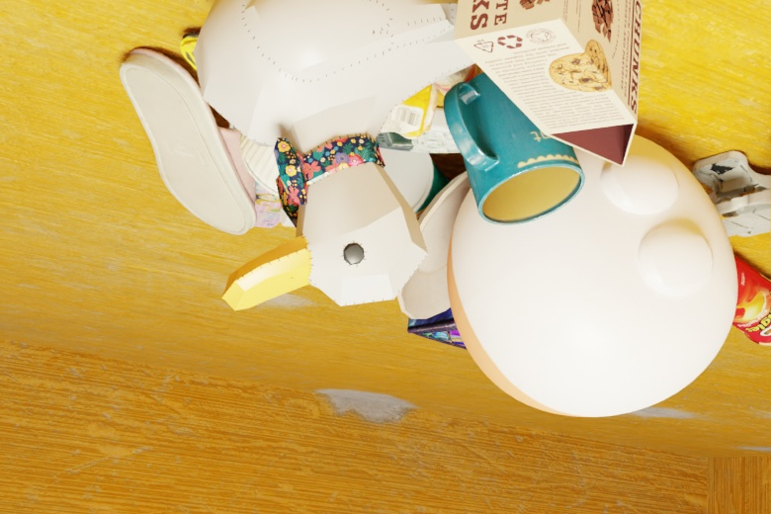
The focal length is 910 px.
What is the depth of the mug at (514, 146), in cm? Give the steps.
Endpoints: (481, 72), (538, 217)
Physical size: about 11.9 cm
Apparent size = sqrt((538 - 481)^2 + (217 - 72)^2) = 156 px
Depth = focal length * physical size / apparent size = 910 * 11.9 / 156 = 69.4 cm
